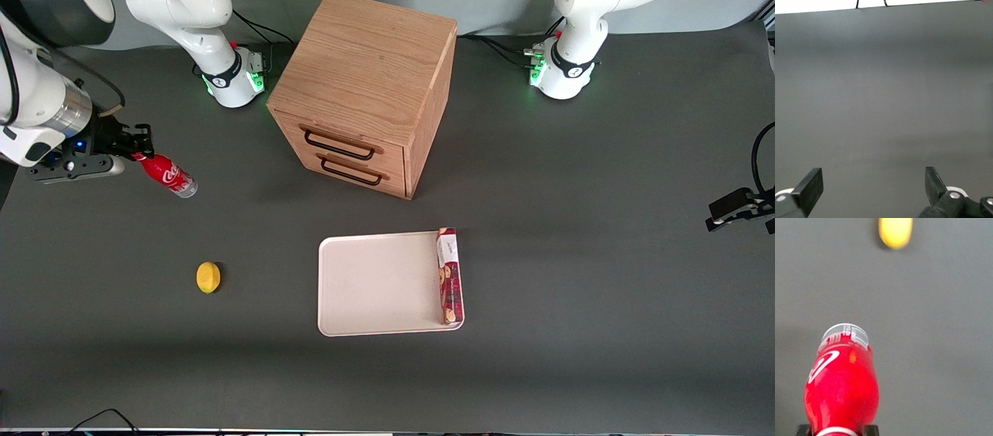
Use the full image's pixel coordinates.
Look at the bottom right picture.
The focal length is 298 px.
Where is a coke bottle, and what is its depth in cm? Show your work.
Position in the image: (841, 390)
Endpoints: (806, 412), (876, 412)
Size in pixels = 876 - 806 = 70 px
Actual size ≈ 4.1 cm
Depth = focal length · actual size / size in pixels = 298 · 4.1 / 70 = 17.5 cm
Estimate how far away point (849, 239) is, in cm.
52.4
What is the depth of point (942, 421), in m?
0.64
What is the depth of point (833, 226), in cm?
51.7
